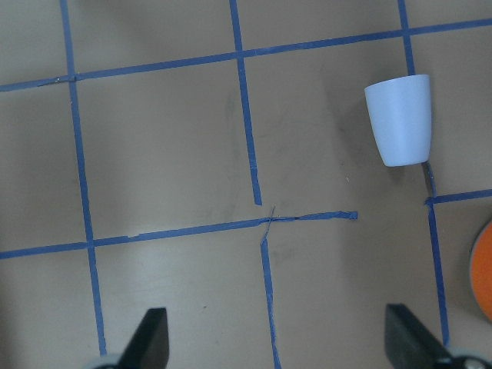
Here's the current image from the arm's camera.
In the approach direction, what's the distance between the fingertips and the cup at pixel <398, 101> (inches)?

Around 11.5 in

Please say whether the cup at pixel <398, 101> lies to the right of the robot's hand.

Yes

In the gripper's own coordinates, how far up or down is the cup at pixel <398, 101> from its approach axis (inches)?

Up 5.1 in

